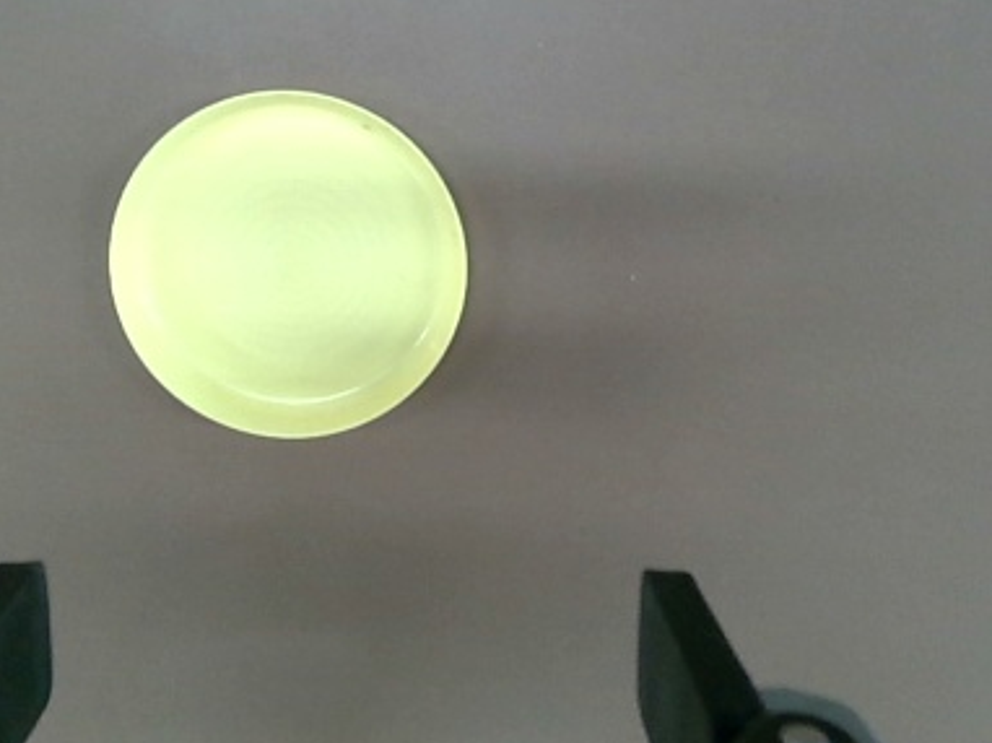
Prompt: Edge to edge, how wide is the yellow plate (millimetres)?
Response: 187 mm.

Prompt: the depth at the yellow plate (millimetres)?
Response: 534 mm.

